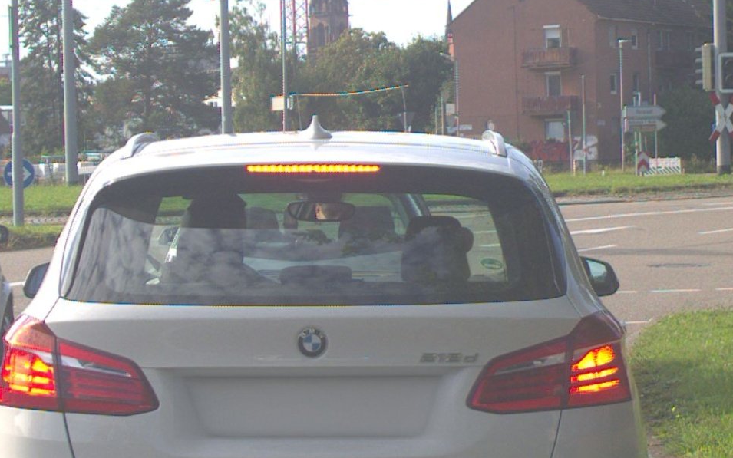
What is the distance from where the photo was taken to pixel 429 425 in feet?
21.4

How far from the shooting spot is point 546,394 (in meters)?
6.58

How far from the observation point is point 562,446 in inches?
257

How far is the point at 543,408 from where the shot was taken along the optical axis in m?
6.57

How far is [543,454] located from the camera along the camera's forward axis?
6.53 m

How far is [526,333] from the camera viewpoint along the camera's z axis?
6.52 m

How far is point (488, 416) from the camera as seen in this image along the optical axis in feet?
21.3
